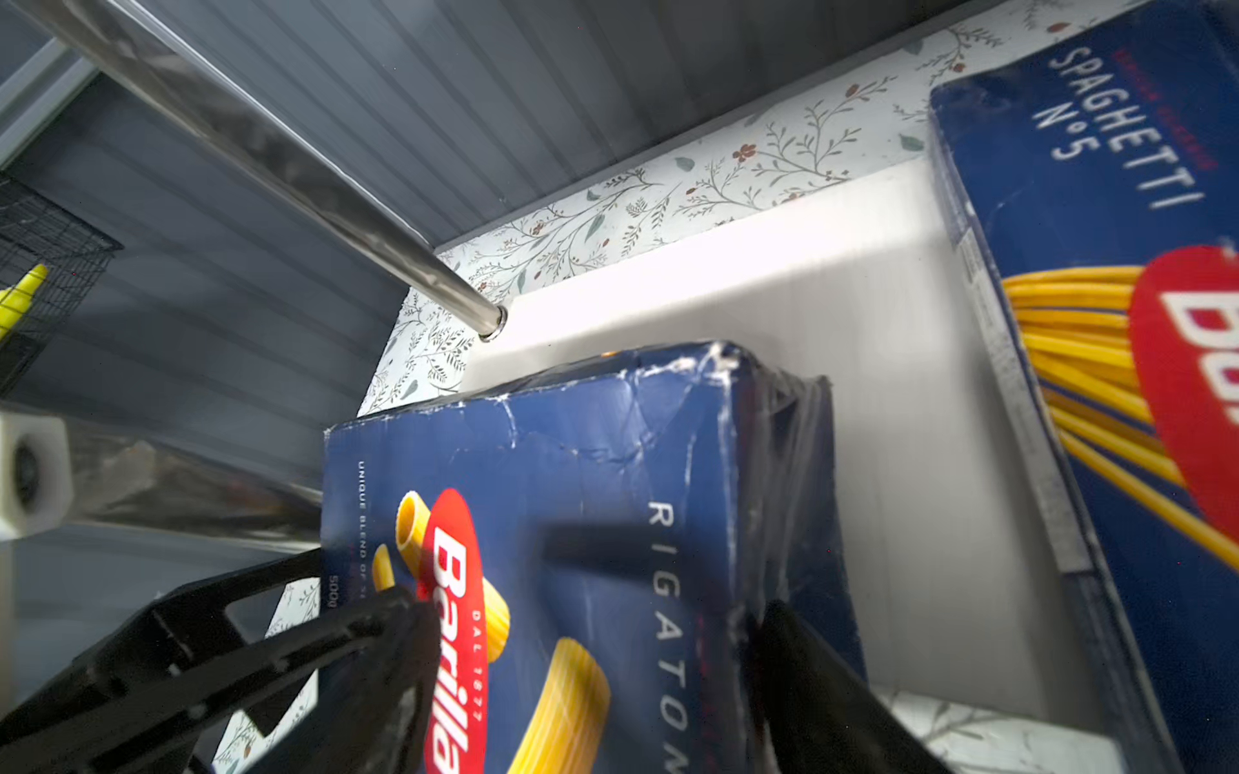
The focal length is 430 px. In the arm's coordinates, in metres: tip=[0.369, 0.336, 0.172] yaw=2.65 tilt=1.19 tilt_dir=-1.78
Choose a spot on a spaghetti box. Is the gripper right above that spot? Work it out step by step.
Spaghetti box: at (600, 506)
Spot straight below the gripper: (592, 625)
Gap right in the picture ≈ 0.012 m
Gap up in the picture ≈ 0.019 m
Picture right, in the arm's axes = (cos(yaw), sin(yaw)) = (cos(2.65), sin(2.65)) = (-0.882, 0.472)
Picture up, in the arm's axes = (-sin(yaw), cos(yaw)) = (-0.472, -0.882)
Move = gap right × picture right + gap up × picture up = 0.012 × (-0.882, 0.472) + 0.019 × (-0.472, -0.882) = (-0.020, -0.011) m
New position = tip + move = (0.369, 0.336) + (-0.020, -0.011) = (0.349, 0.325) m
Length of the move = √((-0.020)² + (-0.011)²) = 0.023 m
Lined up (within 0.02 m)? 0.023 ≥ 0.02, so no
